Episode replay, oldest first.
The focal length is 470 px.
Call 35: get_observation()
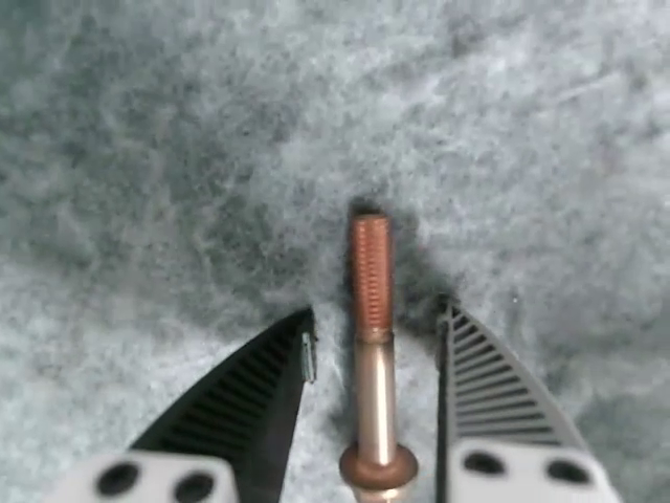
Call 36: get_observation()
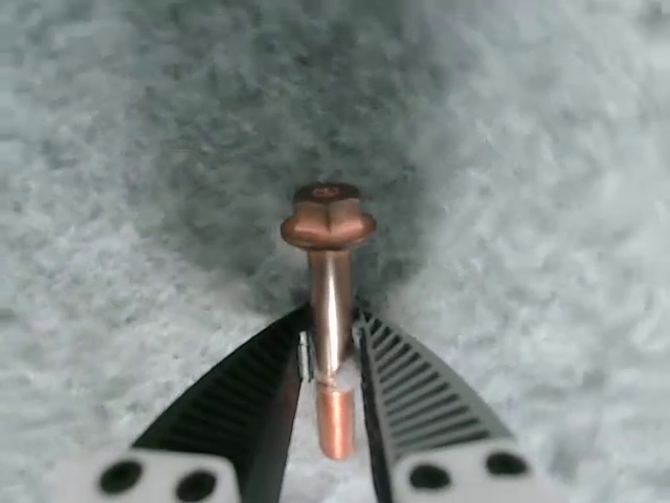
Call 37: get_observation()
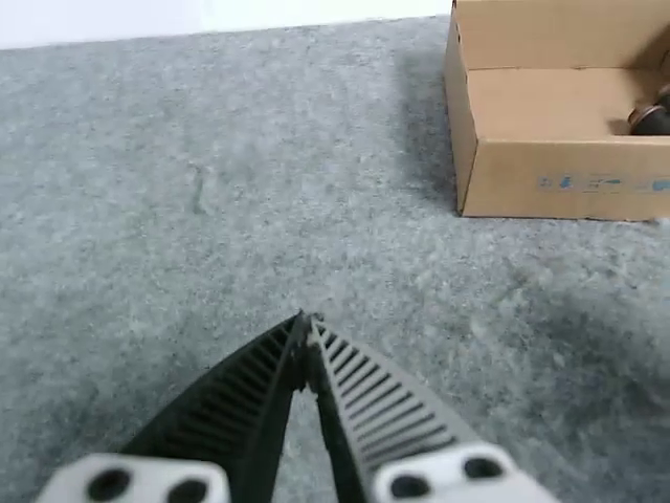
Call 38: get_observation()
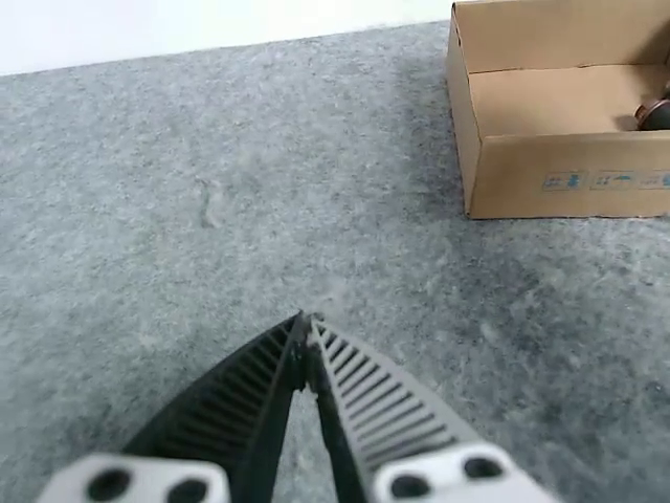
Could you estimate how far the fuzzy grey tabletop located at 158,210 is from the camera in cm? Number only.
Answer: 28.9
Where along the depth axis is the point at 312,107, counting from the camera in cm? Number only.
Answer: 34.3
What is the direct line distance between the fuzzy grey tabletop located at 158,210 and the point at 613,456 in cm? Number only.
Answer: 26.0
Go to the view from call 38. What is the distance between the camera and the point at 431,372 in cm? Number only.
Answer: 20.0
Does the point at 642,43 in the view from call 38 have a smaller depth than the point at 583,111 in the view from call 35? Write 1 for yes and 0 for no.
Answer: 0
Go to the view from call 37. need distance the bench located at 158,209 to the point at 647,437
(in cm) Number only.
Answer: 26.2
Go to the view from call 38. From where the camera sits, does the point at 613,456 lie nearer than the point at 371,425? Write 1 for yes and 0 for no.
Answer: 0
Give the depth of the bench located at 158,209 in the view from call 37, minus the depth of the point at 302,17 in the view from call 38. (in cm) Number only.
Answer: -12.7
